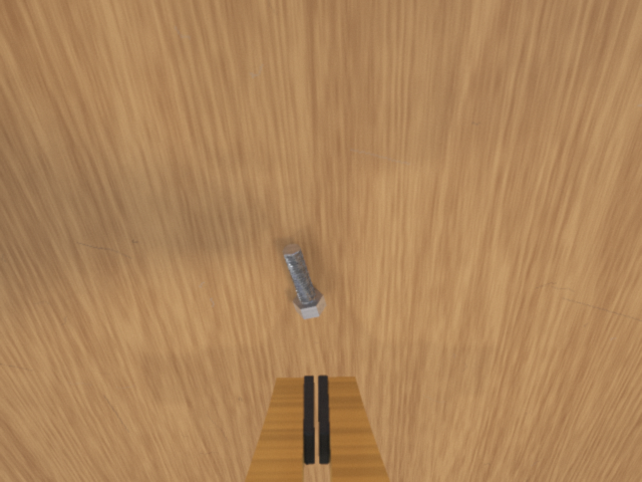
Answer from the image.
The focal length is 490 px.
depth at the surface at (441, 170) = 14.6 centimeters.
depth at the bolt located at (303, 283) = 16.0 centimeters.
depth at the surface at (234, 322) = 17.9 centimeters.
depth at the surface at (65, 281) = 16.4 centimeters.
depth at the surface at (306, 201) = 15.0 centimeters.
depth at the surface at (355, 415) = 10.7 centimeters.
